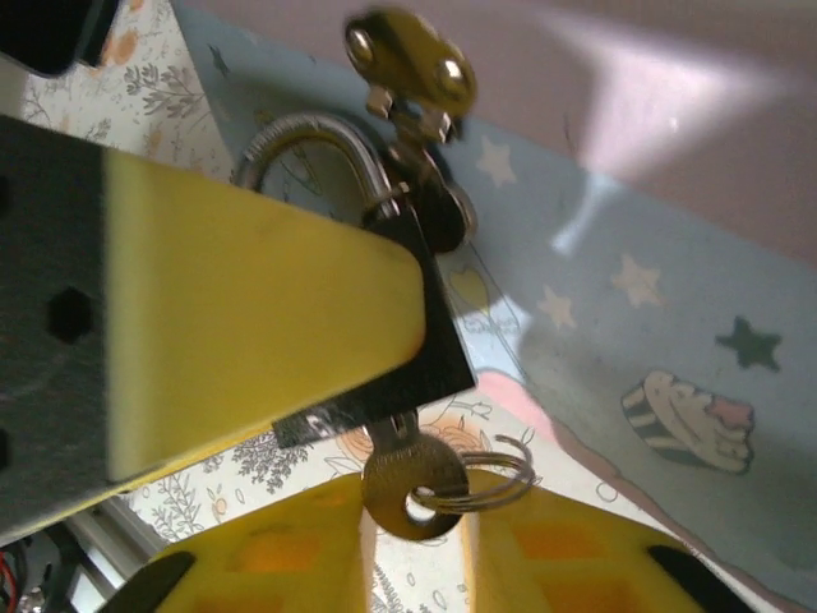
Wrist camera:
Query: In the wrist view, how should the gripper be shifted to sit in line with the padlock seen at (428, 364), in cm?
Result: Right: 0.1cm and up: 3.5cm.
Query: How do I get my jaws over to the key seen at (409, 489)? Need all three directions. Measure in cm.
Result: Left: 0.2cm, up: 1.1cm and back: 0.9cm.
